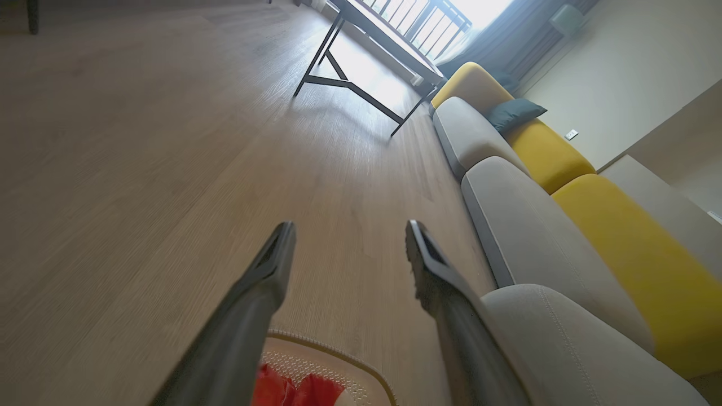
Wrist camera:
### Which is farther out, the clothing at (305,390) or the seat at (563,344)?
the seat

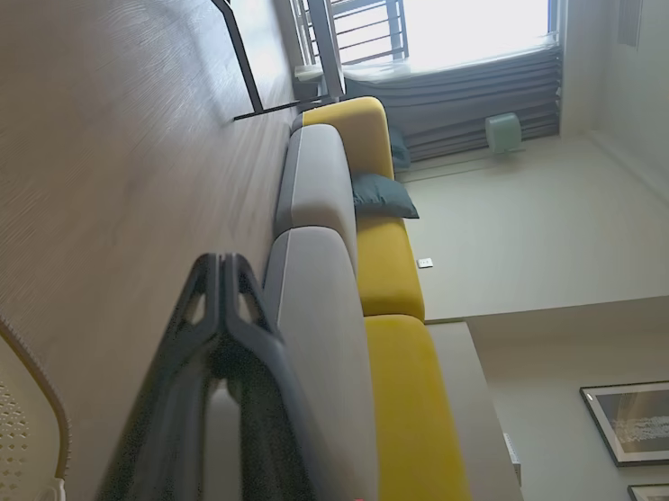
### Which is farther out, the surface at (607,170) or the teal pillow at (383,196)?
the surface at (607,170)

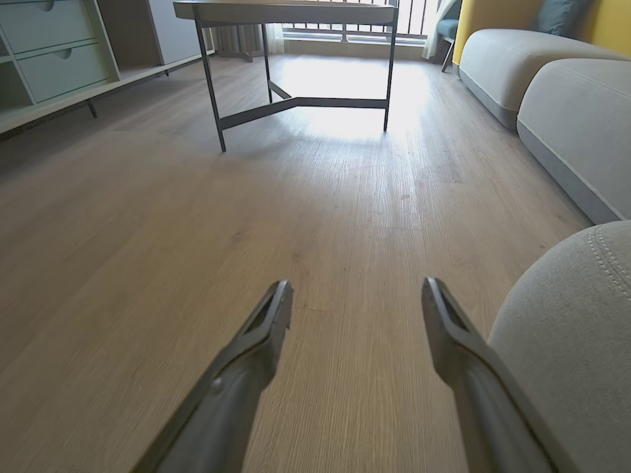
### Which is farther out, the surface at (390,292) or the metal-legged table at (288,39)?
the metal-legged table at (288,39)

